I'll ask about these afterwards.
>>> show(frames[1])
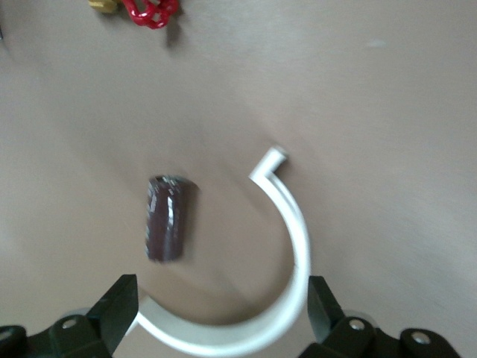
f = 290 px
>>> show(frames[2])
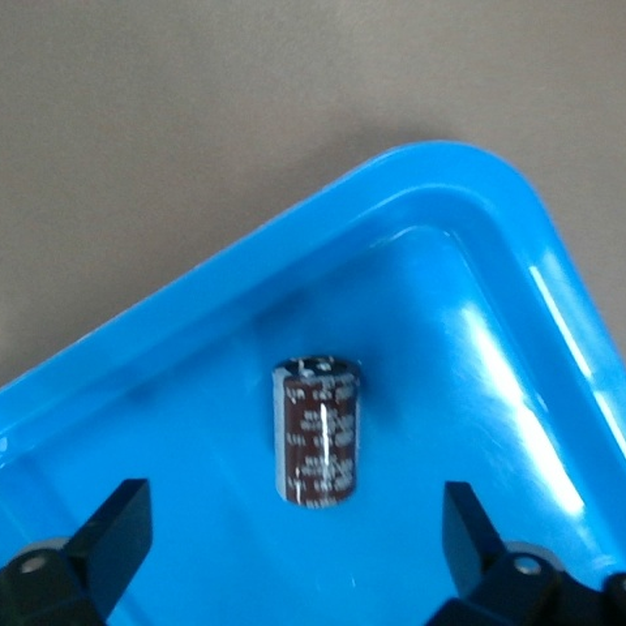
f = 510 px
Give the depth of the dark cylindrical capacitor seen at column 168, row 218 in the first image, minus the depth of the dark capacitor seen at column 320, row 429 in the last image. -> 5 centimeters.
